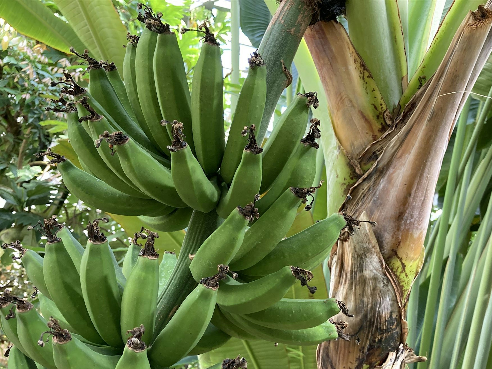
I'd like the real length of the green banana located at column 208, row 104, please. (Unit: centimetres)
17.0 cm

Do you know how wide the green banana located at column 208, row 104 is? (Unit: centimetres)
3.4 cm

